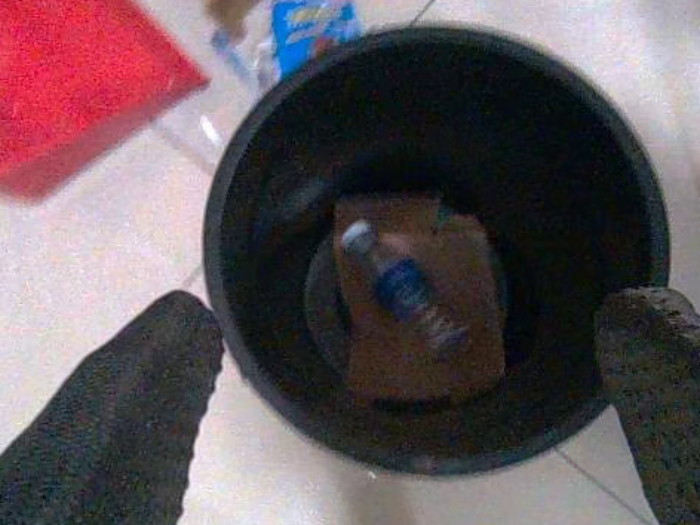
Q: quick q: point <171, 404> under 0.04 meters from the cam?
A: no
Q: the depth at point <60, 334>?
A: 0.613 meters, roughly.
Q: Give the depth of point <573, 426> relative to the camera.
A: 0.313 meters.
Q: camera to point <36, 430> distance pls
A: 0.067 meters or so.
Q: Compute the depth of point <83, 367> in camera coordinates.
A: I'd say 0.078 meters.
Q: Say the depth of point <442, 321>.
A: 0.558 meters or so.
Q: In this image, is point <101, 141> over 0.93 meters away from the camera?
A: no
